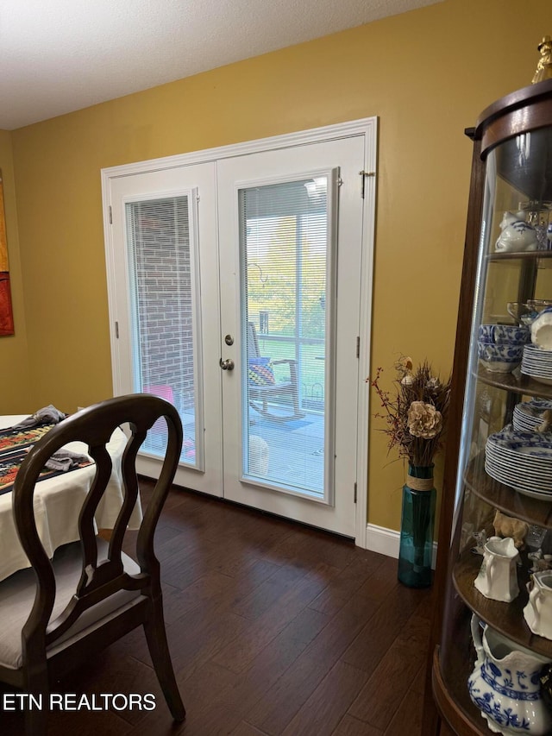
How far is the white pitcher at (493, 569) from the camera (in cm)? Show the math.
Edge pixels: (497, 537), (497, 601)
Actual size ≈ 16.1 cm
Size in the image = 601 - 537 = 64 px
Focal length ≈ 520 px
Distance = focal length * actual size / size in the image = 520 * 16.1 / 64 = 130.8 cm
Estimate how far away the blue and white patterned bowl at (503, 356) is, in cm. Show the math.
Edge pixels: (477, 356), (521, 358)
Actual size ≈ 10.7 cm
Size in the image = sqrt((521 - 477)^2 + (358 - 356)^2) = 44 px
Distance = focal length * actual size / size in the image = 520 * 10.7 / 44 = 126.5 cm
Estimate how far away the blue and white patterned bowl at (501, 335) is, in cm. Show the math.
Edge pixels: (478, 333), (529, 335)
Actual size ≈ 12.5 cm
Size in the image = sqrt((529 - 478)^2 + (335 - 333)^2) = 51 px
Distance = focal length * actual size / size in the image = 520 * 12.5 / 51 = 127.5 cm
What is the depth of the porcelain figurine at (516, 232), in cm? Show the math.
Edge pixels: (495, 242), (537, 242)
Actual size ≈ 10.1 cm
Size in the image = 537 - 495 = 42 px
Distance = focal length * actual size / size in the image = 520 * 10.1 / 42 = 125.0 cm
